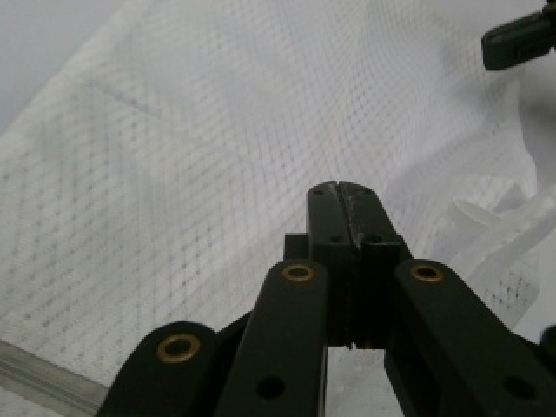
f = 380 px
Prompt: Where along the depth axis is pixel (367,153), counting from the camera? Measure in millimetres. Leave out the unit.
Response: 225

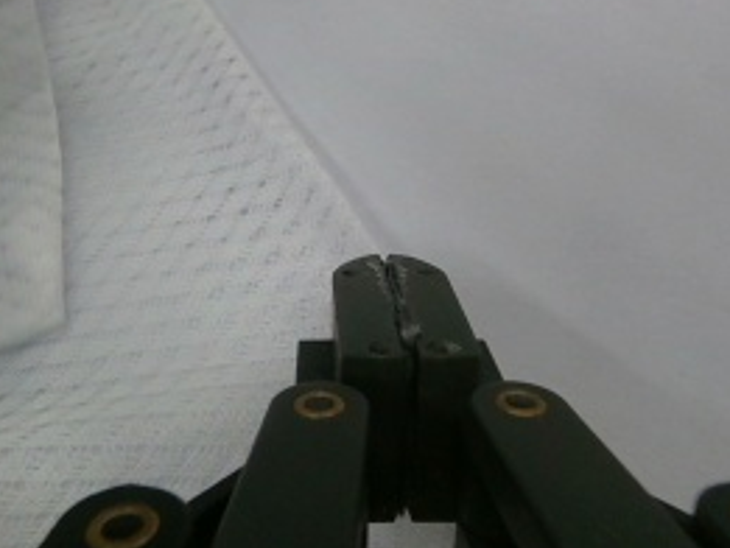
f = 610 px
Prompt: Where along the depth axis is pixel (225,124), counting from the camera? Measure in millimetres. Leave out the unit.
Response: 140

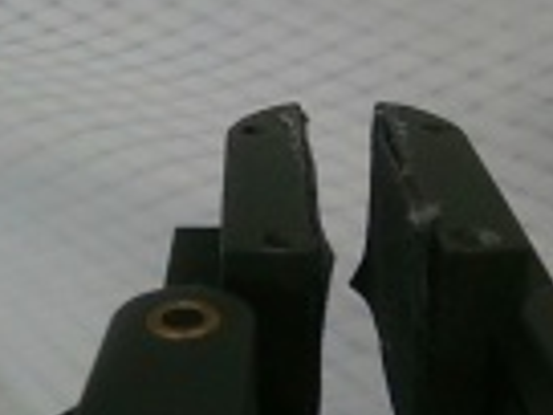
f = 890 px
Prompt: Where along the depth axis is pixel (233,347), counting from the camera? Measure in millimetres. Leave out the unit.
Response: 68

